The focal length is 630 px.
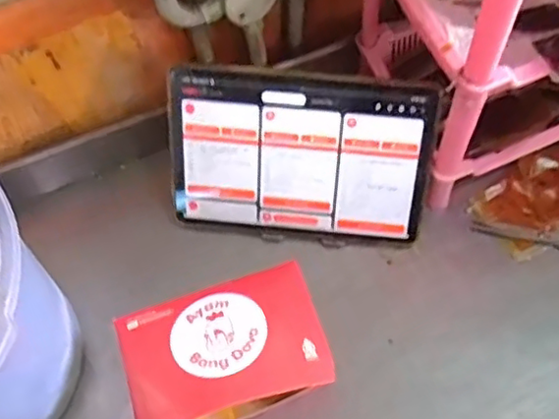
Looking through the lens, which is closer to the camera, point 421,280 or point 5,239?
point 5,239

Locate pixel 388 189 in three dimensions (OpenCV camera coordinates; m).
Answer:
(0.109, -0.020, 0.627)

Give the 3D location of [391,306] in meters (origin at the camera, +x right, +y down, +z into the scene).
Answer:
(0.113, 0.098, 0.627)

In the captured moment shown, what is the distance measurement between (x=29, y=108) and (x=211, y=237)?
0.223 m

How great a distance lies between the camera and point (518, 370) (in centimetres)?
59.1

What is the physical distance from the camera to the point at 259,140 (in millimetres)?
620

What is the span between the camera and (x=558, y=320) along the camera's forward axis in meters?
0.608

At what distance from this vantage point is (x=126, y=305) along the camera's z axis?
25.26 inches

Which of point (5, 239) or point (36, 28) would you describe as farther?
point (36, 28)

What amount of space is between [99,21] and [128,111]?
130 mm

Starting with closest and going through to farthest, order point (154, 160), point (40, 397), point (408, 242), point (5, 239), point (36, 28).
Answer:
point (5, 239) → point (40, 397) → point (36, 28) → point (408, 242) → point (154, 160)

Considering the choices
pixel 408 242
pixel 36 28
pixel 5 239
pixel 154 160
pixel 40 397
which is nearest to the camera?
pixel 5 239

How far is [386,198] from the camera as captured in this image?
0.631 metres

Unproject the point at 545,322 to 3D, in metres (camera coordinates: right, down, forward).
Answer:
(0.264, 0.111, 0.609)

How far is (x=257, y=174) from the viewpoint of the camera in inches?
25.07

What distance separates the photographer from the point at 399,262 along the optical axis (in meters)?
0.646

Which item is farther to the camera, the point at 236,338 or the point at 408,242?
the point at 408,242

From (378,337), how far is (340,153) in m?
0.185

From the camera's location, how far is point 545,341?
1.970 feet

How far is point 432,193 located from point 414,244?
0.196ft

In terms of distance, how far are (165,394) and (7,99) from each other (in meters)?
0.326

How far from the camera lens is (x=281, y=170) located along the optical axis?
2.079 feet

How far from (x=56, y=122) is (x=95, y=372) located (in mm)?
267
